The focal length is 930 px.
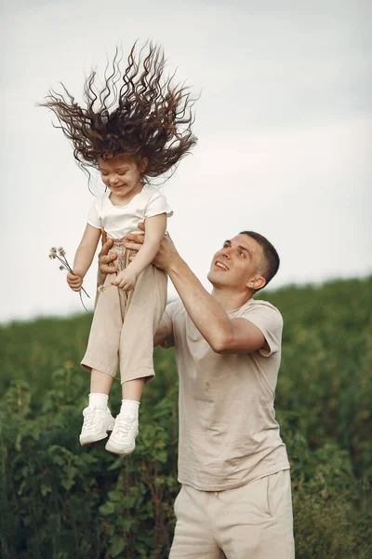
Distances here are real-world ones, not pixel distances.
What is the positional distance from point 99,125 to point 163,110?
0.99 feet

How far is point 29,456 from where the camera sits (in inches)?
232

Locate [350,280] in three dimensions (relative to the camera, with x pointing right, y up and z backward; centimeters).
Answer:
(284, -2, -1611)

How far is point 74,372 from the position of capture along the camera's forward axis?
6.74 metres

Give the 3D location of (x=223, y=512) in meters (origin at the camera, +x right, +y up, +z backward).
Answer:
(0.18, -1.13, -4.50)

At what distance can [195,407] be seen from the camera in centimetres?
465

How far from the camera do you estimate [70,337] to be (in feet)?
46.7

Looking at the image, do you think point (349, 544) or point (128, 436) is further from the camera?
point (349, 544)

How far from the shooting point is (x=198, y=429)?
4.62 meters

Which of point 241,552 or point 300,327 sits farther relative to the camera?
point 300,327

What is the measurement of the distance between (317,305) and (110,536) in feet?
29.4

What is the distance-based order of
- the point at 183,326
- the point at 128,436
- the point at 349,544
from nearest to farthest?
the point at 128,436 → the point at 183,326 → the point at 349,544

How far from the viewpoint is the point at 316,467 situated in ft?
21.5

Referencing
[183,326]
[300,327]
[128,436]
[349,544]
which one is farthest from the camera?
[300,327]

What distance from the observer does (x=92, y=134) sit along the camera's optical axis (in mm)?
4141

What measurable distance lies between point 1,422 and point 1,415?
0.10 meters

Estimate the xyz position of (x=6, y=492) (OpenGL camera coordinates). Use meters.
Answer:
(-1.13, -1.33, -5.83)

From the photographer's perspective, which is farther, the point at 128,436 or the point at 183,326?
the point at 183,326

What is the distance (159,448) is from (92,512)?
0.59 meters

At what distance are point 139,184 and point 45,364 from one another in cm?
752

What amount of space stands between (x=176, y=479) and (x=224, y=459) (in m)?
1.54

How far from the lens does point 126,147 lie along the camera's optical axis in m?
4.14

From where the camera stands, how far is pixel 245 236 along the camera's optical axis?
4898 mm
